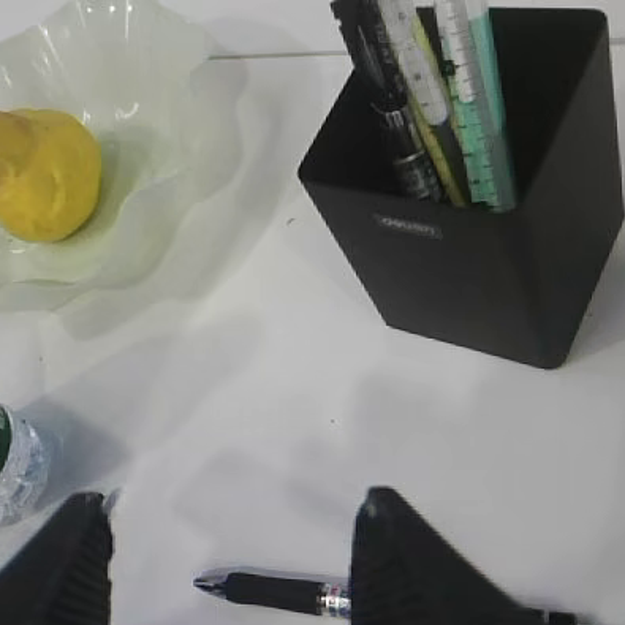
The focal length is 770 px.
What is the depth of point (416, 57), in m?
0.259
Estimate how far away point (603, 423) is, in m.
0.273
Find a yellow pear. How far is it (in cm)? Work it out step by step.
Location: (29, 168)
Endpoints: (26, 109), (26, 239)
Size in the image = 239 - 109 = 130 px
Actual size ≈ 7.0 cm
Depth = focal length × actual size / size in the image = 770 × 7.0 / 130 = 41.5 cm
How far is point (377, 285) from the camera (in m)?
0.294
